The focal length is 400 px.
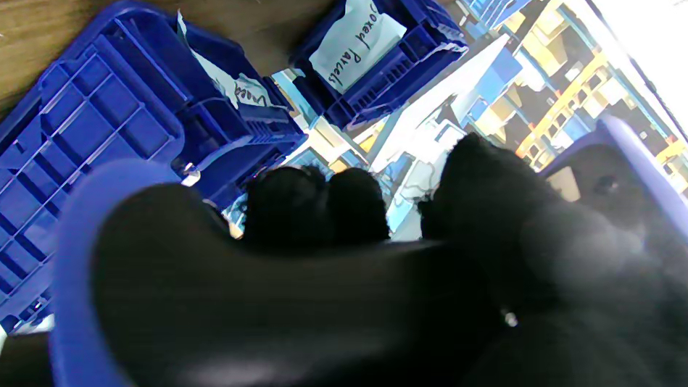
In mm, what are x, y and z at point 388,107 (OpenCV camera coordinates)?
(89, -170, 778)

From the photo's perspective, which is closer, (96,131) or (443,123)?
(96,131)

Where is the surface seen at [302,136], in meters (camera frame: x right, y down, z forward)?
(-0.045, -0.063, 0.435)

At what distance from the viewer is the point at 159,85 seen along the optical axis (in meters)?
0.267

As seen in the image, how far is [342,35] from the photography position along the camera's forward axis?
548mm

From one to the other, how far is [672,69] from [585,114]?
1.167 ft

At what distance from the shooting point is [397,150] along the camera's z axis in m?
0.794

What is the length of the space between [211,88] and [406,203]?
0.494 meters

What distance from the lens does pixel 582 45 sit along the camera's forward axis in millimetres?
1093

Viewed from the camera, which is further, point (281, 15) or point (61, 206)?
point (281, 15)

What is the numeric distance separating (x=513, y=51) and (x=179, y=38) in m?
0.993

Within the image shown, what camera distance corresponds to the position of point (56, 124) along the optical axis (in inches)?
10.75

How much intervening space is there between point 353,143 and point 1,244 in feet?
1.784

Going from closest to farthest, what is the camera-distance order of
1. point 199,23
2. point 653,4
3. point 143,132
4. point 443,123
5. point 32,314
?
point 143,132
point 32,314
point 199,23
point 443,123
point 653,4

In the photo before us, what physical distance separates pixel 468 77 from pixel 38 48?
904mm

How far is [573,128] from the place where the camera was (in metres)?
1.051

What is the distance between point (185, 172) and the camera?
0.281 metres

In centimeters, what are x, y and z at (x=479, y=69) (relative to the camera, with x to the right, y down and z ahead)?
(34.9, -31.9, 101.4)

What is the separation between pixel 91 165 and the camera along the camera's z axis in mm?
280

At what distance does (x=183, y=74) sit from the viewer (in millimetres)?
295

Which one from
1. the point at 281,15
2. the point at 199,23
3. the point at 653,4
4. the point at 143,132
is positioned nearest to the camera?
the point at 143,132

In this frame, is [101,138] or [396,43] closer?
[101,138]

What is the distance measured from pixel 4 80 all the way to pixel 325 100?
0.400 m
